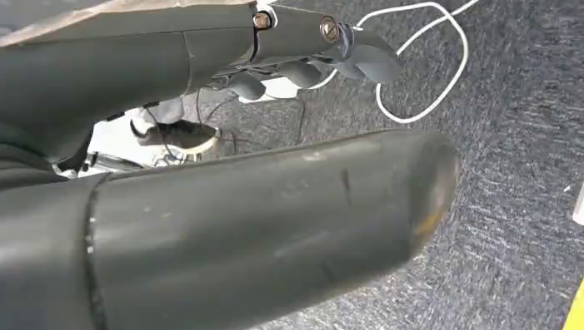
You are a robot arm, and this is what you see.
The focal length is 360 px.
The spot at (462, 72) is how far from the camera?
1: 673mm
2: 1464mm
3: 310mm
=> 1
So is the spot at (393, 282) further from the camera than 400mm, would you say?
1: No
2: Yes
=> 2
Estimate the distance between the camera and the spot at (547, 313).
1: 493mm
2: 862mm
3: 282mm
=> 1
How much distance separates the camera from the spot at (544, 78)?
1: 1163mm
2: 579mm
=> 2
